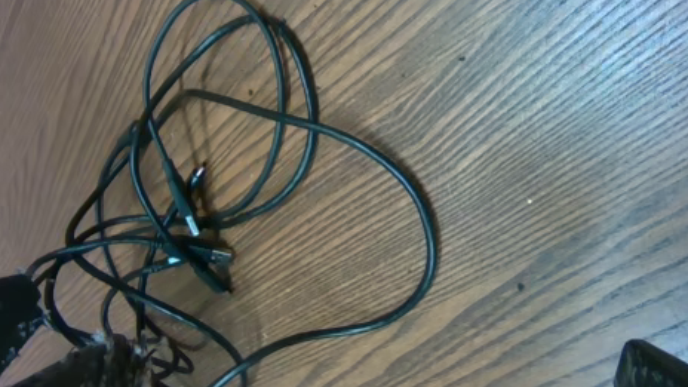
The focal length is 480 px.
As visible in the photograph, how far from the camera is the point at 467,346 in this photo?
230 mm

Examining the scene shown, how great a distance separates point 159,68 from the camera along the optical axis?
0.328 meters

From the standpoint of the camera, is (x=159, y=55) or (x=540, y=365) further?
(x=159, y=55)

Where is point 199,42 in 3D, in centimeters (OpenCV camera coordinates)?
(-8.8, -9.3, 30.1)

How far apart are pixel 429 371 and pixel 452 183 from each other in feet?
0.331

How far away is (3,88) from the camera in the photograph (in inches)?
18.46

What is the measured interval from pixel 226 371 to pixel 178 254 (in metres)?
0.098

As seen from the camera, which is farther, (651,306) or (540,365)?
(540,365)

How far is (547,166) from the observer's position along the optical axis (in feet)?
0.628

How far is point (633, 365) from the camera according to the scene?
0.280 feet

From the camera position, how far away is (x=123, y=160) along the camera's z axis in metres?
0.371

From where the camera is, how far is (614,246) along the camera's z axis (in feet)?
0.597

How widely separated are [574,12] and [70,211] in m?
0.426

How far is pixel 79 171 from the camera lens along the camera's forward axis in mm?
416

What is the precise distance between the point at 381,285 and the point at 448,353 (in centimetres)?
4.8

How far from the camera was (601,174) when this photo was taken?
7.08 inches

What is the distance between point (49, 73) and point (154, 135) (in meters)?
0.174

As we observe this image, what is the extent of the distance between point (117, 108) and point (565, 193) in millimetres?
316

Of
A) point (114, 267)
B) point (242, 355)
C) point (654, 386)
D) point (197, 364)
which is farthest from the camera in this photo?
point (114, 267)

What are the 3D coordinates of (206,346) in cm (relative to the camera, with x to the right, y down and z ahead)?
(-9.8, 11.0, 35.8)

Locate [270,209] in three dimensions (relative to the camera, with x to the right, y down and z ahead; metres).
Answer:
(-0.043, 0.010, 0.292)

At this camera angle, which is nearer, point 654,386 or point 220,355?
point 654,386

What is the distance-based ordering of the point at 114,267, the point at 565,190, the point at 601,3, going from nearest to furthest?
the point at 601,3
the point at 565,190
the point at 114,267
